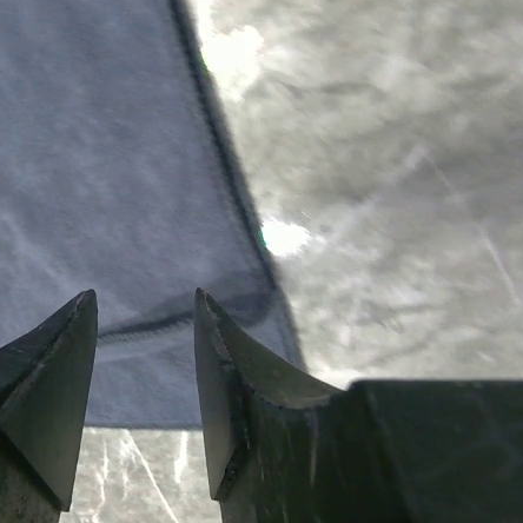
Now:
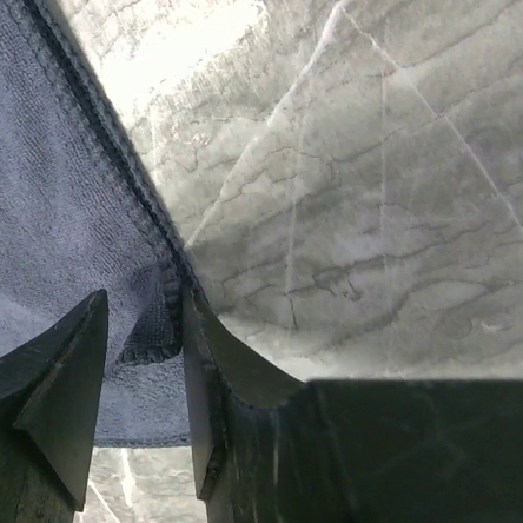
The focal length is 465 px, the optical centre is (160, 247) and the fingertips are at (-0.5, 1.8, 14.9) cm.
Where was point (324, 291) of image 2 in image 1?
[377, 324]
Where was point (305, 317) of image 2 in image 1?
[360, 340]
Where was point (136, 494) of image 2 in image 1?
[185, 472]
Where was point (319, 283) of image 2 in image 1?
[375, 318]
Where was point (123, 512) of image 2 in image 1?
[169, 489]
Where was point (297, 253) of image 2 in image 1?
[363, 297]
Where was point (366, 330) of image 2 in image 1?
[403, 353]
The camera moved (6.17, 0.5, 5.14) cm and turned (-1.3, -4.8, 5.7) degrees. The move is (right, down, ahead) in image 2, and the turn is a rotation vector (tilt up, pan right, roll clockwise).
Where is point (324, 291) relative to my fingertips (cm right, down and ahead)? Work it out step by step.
Same point in image 1: (377, 324)
Lens distortion: small
Corrected for the turn = (377, 324) rotated by (1.3, 4.8, -5.7) degrees = (432, 292)
Shift in x = 432 - 324 = 108 px
Pixels from centre = 432 - 160 = 272 px
Depth = (focal length * move right - pixels from centre * move ahead) / shift = (465 * 6.17 - 272 * 5.14) / 108 = (2869.05 - 1398.08) / 108 = 1470.97 / 108 = 13.6 cm
Right of the camera = (x - centre x) * depth / focal length = (324 - 160) * 13.6 / 465 = 4.8 cm
Down from the camera = (y - centre y) * depth / focal length = (291 - 247) * 13.6 / 465 = 1.3 cm
From the fingertips = (right, down, depth) - fingertips = (4.8, 1.3, 13.6) - (-0.5, 1.8, 14.9) = (5.3, -0.5, -1.3) cm
Between the fingers? no
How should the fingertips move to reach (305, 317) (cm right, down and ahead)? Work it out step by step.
Same point in image 1: (360, 340)
Lens distortion: small
Corrected for the turn = (360, 340) rotated by (1.3, 4.8, -5.7) degrees = (415, 310)
Shift in x = 415 - 305 = 110 px
Pixels from centre = 415 - 160 = 255 px
Depth = (focal length * move right - pixels from centre * move ahead) / shift = (465 * 6.17 - 255 * 5.14) / 110 = (2869.05 - 1310.7) / 110 = 1558.35 / 110 = 14.2 cm
Right of the camera = (x - centre x) * depth / focal length = (305 - 160) * 14.2 / 465 = 4.4 cm
Down from the camera = (y - centre y) * depth / focal length = (317 - 247) * 14.2 / 465 = 2.1 cm
From the fingertips = (right, down, depth) - fingertips = (4.4, 2.1, 14.2) - (-0.5, 1.8, 14.9) = (4.9, 0.3, -0.7) cm
Between the fingers? no
